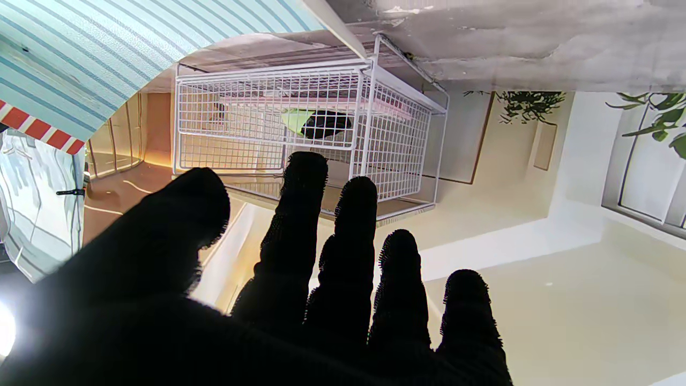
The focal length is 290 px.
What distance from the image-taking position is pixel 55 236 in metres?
1.53

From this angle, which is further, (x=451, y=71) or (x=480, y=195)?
(x=480, y=195)

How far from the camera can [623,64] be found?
25.7 centimetres

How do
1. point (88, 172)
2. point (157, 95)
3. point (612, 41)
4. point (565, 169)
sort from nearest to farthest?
point (612, 41) → point (565, 169) → point (157, 95) → point (88, 172)

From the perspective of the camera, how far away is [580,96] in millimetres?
419

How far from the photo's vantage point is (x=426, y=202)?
1.624 feet

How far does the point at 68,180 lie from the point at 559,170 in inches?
69.75

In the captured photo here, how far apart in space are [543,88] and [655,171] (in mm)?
198

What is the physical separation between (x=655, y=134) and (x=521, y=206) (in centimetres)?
18.4

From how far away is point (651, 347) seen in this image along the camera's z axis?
1.192ft

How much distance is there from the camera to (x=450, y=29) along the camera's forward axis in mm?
234

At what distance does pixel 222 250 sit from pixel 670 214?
86.0 centimetres

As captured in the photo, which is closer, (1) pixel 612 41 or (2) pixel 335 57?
(1) pixel 612 41

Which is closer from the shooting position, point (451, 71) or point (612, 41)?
point (612, 41)

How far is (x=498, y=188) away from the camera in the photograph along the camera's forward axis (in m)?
0.45

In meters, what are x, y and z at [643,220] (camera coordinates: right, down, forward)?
(0.413, 0.028, 0.385)

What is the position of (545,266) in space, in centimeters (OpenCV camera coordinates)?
(30.0, 9.6, 41.5)

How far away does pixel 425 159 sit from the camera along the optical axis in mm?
508

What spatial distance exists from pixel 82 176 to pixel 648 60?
1.62 metres

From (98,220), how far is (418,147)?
4.061 feet

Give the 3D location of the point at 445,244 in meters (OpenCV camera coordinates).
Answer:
(0.182, 0.073, 0.482)

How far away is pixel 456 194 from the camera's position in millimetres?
479

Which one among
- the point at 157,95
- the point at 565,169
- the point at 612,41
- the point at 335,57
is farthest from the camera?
the point at 157,95
